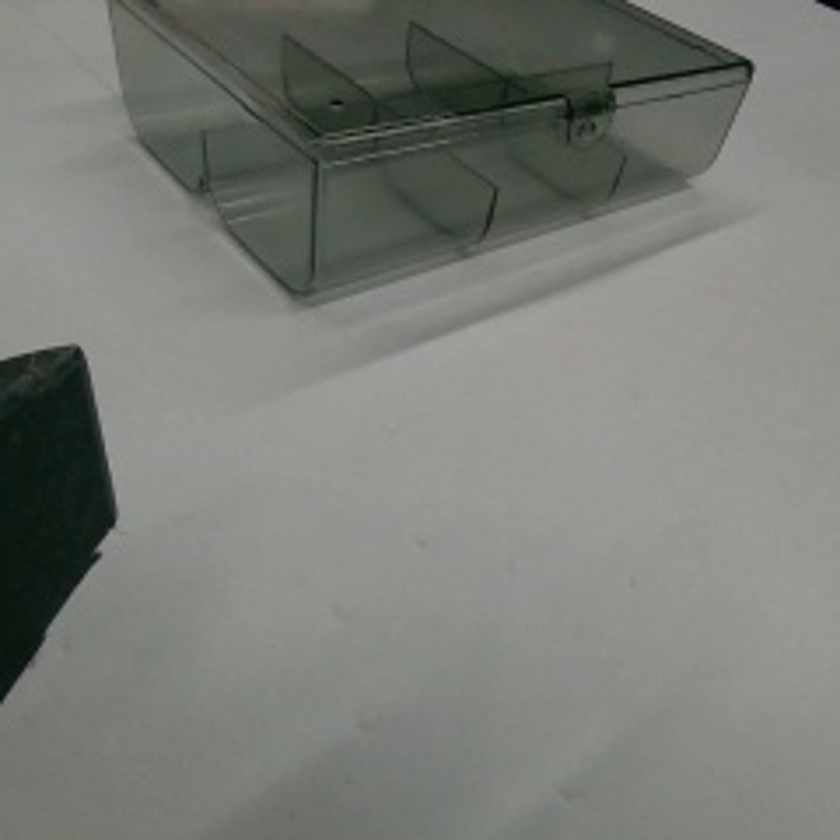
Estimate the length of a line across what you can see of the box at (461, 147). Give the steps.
Physical span ~ 20.5 cm
Edge pixels: (148, 147), (719, 147)
Apparent span = 719 - 148 = 571 px
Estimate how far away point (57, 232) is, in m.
0.218
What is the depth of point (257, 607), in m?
0.144
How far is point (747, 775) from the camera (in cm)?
13.6
